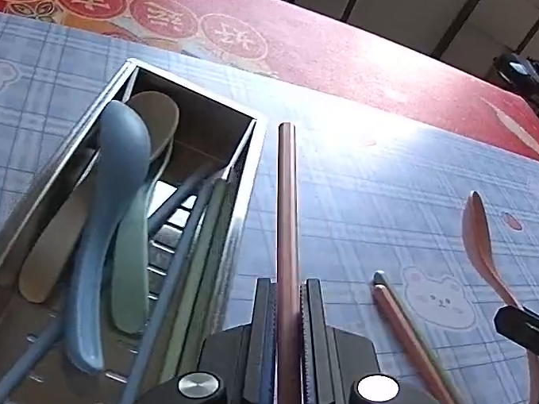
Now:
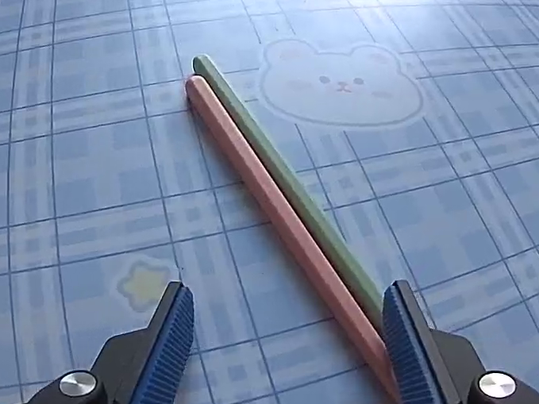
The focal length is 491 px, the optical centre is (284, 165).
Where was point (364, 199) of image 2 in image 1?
[455, 368]
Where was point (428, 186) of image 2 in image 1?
[480, 364]
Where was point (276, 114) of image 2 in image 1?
[414, 315]
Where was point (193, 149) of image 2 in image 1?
[381, 329]
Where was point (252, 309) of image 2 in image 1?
out of view
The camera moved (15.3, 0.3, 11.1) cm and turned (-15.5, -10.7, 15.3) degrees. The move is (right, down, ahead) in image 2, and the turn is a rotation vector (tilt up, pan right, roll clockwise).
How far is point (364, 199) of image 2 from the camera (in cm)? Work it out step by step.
Same point in image 1: (455, 368)
Lens distortion: too large to triangulate
Depth ≈ 15.9 cm
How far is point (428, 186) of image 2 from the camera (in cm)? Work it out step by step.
Same point in image 1: (480, 364)
Lens distortion: too large to triangulate
Depth ≈ 16.6 cm
